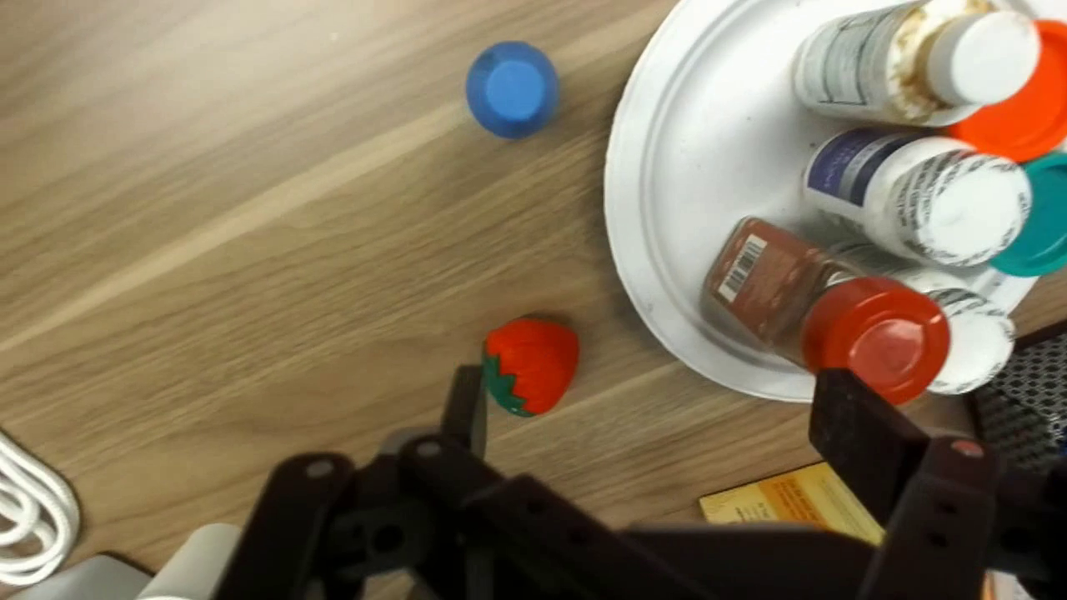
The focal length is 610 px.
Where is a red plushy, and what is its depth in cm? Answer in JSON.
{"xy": [534, 363], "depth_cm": 27.5}
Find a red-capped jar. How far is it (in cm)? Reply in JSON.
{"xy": [875, 337], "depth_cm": 18.9}
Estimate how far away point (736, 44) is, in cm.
26.3
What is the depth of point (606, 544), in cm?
8.4
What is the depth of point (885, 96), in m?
0.21
